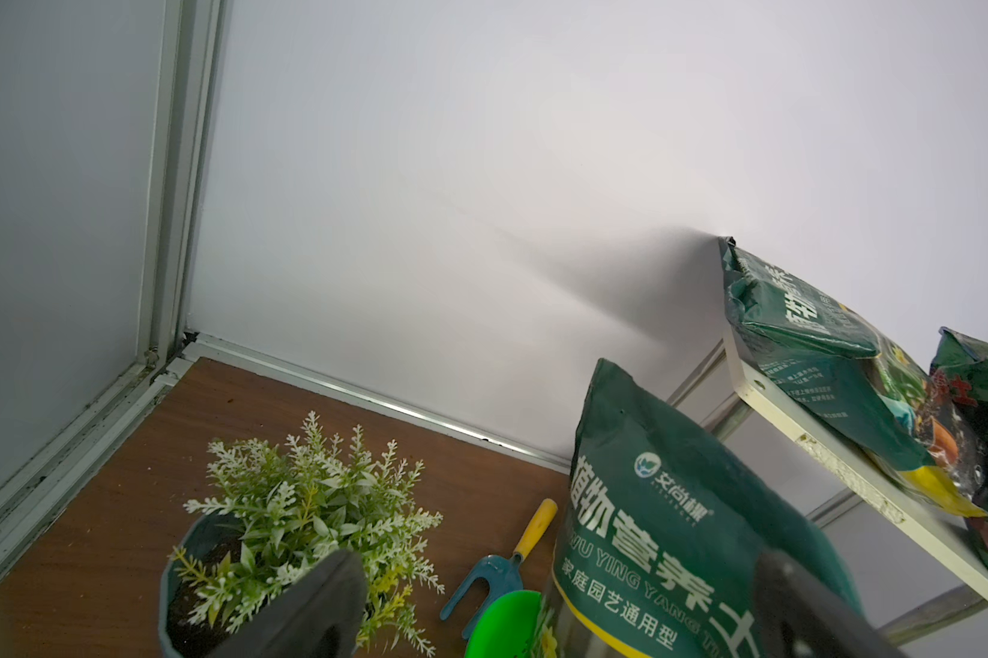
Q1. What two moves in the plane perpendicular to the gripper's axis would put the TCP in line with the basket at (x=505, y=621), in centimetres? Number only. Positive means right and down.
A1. (-4.1, 29.9)

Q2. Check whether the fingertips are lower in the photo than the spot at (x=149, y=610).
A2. no

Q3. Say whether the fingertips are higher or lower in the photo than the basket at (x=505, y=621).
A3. higher

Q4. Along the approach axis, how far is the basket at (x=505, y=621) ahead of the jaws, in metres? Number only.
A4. 0.147

